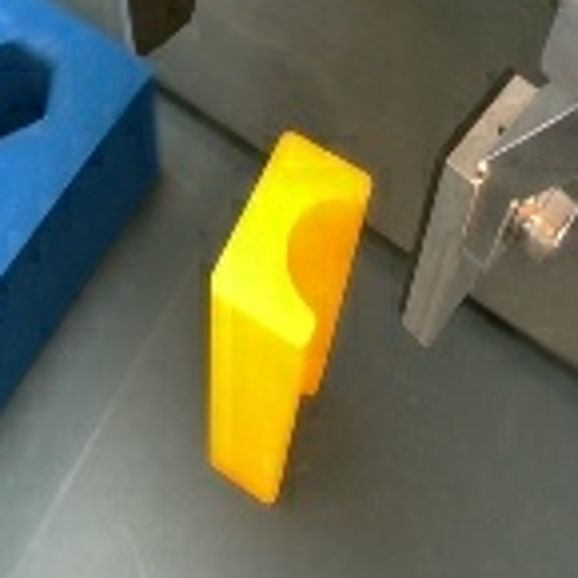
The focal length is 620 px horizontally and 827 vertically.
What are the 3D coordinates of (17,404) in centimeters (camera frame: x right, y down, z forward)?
(-11.0, 3.5, 24.6)

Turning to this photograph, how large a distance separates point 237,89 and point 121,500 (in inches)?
5.98

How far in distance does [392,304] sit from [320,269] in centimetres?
9.2

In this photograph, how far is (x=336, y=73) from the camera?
28.2 cm

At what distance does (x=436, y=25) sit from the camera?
0.873ft

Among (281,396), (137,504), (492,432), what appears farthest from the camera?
(492,432)

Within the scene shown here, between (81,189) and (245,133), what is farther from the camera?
(245,133)

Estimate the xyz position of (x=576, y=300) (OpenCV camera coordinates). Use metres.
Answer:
(0.119, 0.004, 0.266)

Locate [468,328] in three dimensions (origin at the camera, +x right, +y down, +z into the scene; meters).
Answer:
(0.079, 0.013, 0.282)

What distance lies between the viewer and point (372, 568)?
236 millimetres

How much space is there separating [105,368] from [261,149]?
0.107m

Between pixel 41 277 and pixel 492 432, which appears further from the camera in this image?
pixel 492 432

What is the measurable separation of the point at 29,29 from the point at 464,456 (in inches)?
8.95

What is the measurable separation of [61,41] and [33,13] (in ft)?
0.064

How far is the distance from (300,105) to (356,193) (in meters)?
0.120

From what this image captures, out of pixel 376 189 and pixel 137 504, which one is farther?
pixel 376 189

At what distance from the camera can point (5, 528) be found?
0.744ft

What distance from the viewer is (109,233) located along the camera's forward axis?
27.3 centimetres

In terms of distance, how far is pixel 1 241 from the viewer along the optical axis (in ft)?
0.711

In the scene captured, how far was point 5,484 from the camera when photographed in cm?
23.3

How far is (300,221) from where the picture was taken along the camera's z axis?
176mm

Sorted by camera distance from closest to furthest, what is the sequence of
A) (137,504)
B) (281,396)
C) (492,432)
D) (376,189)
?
(281,396), (137,504), (492,432), (376,189)

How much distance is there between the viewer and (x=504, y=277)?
0.896 feet
